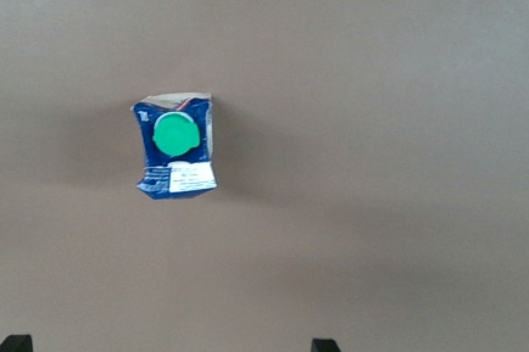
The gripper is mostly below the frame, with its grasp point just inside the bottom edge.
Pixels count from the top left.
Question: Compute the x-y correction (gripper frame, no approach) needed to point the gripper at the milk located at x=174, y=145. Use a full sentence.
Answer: It's 0.5 inches left and 2.4 inches up in the gripper's frame.

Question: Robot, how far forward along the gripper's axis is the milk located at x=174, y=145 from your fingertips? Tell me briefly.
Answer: The milk located at x=174, y=145 is 8.1 inches ahead.

